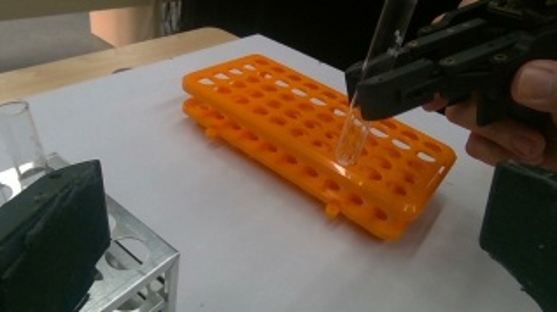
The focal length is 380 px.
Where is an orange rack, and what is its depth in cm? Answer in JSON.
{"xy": [260, 106], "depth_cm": 34.8}
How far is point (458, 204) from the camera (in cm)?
36.3
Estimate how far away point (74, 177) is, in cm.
7.8
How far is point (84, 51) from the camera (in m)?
1.987
